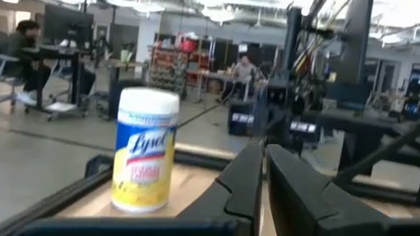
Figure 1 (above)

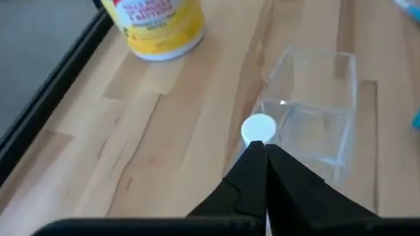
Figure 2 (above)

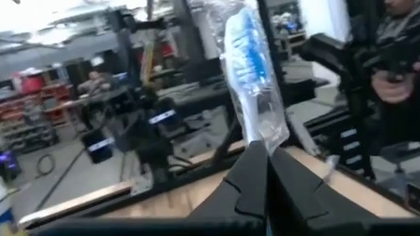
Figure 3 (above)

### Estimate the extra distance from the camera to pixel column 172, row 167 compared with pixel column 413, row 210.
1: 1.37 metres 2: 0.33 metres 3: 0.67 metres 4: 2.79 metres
2

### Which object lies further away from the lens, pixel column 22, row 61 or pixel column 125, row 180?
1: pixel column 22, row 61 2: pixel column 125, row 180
1

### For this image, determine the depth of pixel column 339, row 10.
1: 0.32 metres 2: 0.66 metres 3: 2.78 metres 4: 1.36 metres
3

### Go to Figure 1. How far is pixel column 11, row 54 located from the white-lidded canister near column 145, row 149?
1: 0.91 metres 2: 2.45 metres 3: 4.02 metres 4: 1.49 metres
3

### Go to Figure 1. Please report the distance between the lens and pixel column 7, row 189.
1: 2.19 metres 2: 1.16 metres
1

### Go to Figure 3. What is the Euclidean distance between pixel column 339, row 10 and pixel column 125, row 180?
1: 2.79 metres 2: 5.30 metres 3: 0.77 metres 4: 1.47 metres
1

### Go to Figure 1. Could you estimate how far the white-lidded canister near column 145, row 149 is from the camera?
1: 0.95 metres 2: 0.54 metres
2

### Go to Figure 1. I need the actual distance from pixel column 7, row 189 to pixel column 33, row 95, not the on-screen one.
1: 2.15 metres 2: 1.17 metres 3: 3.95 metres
1

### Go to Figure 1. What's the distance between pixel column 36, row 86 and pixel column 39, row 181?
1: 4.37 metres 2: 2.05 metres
2

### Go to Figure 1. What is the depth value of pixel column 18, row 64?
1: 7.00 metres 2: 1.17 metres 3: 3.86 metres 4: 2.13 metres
3

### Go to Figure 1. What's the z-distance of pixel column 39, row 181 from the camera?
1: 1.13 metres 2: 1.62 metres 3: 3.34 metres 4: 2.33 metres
4

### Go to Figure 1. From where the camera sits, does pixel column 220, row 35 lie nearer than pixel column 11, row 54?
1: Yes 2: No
2

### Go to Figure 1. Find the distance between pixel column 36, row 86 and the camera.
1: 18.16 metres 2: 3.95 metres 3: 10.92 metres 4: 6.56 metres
2

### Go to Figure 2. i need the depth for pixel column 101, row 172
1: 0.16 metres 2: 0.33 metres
2

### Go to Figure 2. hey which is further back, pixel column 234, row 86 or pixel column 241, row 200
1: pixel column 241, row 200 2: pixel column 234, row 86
2

